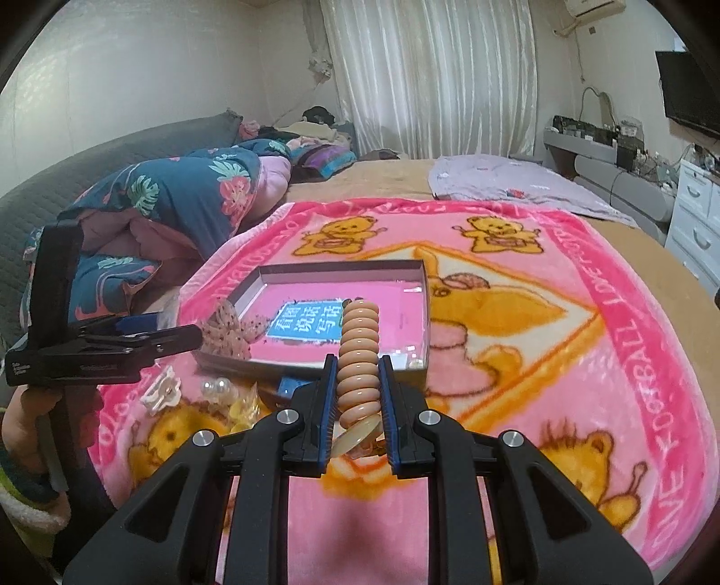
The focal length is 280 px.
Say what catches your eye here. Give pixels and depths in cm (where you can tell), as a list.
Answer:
- pink teddy-bear blanket (562,360): 26.1 cm
- beige spiral hair tie (357,355)
- box (425,315)
- white hair clip (162,389): 27.3 cm

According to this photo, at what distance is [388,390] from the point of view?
89mm

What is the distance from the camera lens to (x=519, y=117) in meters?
1.963

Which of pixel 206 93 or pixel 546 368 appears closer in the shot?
pixel 546 368

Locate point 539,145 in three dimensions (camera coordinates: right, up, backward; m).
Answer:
(1.894, 1.565, -2.091)

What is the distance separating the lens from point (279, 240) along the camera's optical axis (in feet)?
2.218

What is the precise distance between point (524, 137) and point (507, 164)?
4.596ft

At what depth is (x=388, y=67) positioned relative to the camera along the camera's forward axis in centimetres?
198.0

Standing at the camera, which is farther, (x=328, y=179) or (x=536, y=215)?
(x=328, y=179)

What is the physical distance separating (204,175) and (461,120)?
2525 millimetres

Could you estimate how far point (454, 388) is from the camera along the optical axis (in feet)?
0.886

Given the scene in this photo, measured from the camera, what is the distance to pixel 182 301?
19.79 inches

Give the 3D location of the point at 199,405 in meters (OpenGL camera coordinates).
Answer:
(-0.191, -0.133, -0.276)

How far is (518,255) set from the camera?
1.541ft

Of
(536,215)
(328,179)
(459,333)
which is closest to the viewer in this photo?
(459,333)

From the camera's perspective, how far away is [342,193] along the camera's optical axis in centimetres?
101.9

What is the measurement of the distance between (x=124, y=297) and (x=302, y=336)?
0.437 metres

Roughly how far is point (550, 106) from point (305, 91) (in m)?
2.574
